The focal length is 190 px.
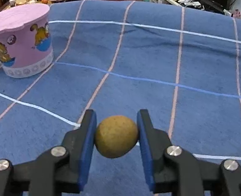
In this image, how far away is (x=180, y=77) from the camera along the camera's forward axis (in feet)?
0.792

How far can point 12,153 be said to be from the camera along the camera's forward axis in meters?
0.154

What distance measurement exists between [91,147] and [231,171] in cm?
7.1

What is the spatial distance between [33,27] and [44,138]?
0.444 feet

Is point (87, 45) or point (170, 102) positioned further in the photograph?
point (87, 45)

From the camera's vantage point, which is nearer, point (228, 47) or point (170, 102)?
point (170, 102)

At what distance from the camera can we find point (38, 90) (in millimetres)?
221

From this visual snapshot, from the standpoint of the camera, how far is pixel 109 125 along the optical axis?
106mm

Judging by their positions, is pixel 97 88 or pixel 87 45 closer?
pixel 97 88

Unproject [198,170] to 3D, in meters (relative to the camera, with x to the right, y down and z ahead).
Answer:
(0.032, 0.031, 0.070)

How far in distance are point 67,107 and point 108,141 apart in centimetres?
11.3

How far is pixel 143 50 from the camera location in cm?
26.8

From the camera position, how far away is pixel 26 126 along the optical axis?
0.180m

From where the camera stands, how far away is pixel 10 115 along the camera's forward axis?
0.188m

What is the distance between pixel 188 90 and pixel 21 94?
20.8 cm

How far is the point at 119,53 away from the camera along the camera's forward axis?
27.2 cm

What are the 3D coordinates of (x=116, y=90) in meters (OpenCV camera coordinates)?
(-0.004, -0.008, 0.224)
